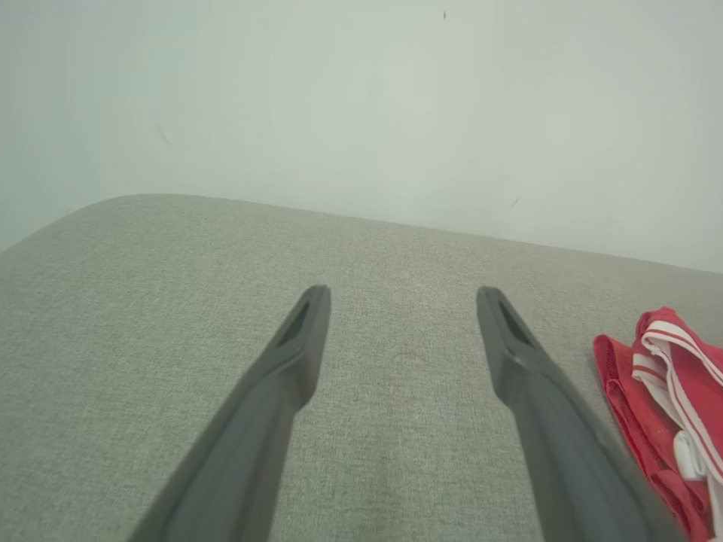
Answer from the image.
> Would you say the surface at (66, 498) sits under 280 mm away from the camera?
Yes
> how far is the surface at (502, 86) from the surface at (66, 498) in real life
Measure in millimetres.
About 632 mm.
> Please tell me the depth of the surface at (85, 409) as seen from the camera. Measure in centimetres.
Estimated at 20.1 cm.
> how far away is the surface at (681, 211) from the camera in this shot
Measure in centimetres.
I'd say 60.9 cm.
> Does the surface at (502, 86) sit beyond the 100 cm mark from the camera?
No
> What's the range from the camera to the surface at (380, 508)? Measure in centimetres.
It's roughly 17.0 cm from the lens.
